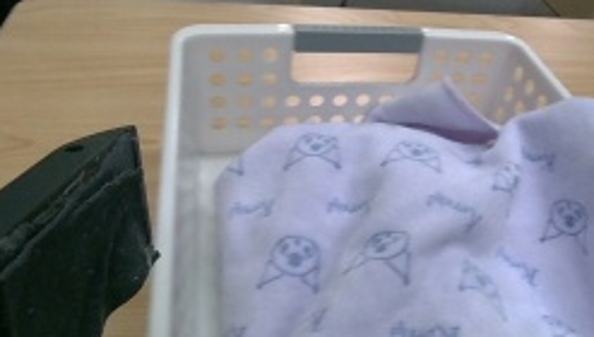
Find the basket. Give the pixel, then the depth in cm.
[359, 39], 30.1 cm
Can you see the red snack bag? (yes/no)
no
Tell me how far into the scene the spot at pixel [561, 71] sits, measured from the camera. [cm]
44.9
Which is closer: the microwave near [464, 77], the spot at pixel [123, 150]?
microwave not found
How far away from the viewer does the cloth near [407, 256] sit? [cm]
20.9
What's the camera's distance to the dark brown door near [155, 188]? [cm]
no dark brown door in view
